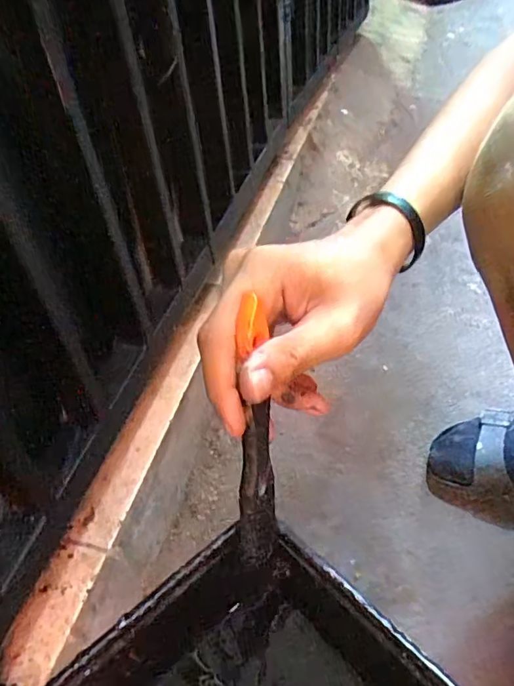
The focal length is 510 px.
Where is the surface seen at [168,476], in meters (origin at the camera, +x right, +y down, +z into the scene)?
(-0.102, 0.154, 0.583)

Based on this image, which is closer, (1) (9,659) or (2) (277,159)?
(1) (9,659)

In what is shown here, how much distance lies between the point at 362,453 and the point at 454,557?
0.519ft

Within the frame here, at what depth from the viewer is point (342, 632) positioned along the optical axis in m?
0.308

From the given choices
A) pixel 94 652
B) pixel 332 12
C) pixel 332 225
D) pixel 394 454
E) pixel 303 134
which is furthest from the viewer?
pixel 332 12

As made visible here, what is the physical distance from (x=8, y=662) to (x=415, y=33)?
2.191 meters

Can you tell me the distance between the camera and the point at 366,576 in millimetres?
557

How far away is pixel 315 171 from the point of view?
1.067 metres

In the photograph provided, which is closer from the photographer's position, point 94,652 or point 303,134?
point 94,652

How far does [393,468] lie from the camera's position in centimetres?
63.9

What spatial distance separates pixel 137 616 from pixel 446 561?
408 mm

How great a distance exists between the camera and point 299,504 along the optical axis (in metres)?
0.614

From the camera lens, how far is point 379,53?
161.2 cm

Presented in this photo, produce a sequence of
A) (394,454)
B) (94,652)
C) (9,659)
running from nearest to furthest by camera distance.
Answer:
(94,652)
(9,659)
(394,454)

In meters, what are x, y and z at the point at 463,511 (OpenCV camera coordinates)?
(0.242, 0.197, 0.593)

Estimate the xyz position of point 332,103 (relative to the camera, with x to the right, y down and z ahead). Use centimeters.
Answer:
(19.4, -61.3, 129.7)

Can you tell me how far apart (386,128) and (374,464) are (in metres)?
0.997

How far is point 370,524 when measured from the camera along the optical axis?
1.954 feet

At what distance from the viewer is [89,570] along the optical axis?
47.9 cm

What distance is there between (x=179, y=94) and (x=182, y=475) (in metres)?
0.448

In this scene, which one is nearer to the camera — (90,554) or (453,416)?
(90,554)

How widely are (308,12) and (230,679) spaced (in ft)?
4.001

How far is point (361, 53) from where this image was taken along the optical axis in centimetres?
156.7
